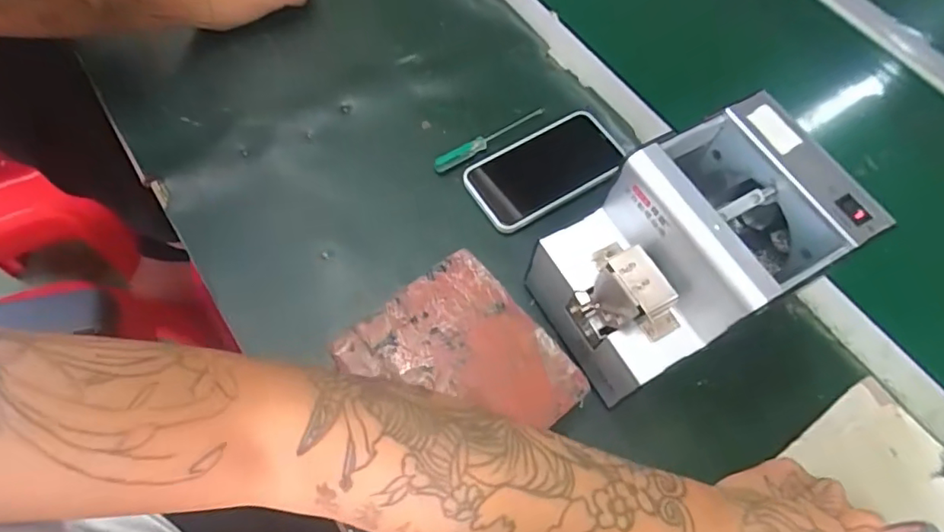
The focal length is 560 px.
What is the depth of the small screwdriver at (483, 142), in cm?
53.8
